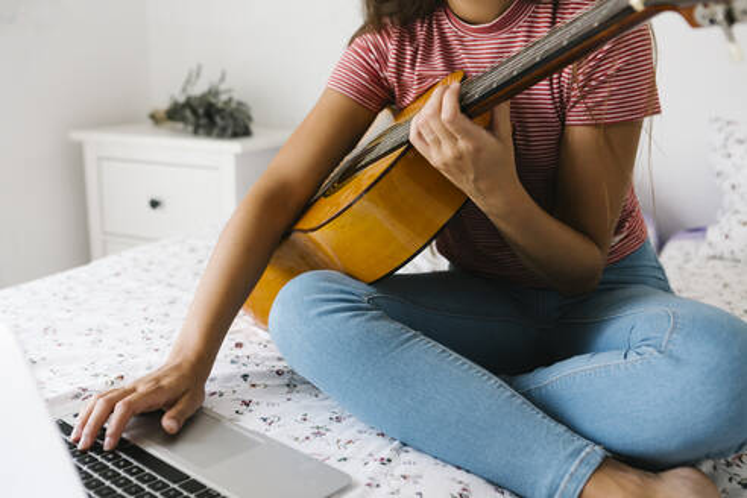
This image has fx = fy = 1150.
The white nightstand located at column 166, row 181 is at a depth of 2.6 meters.
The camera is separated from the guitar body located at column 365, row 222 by 1.4 meters.
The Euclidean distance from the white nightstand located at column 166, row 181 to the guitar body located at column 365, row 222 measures 1.4 meters.
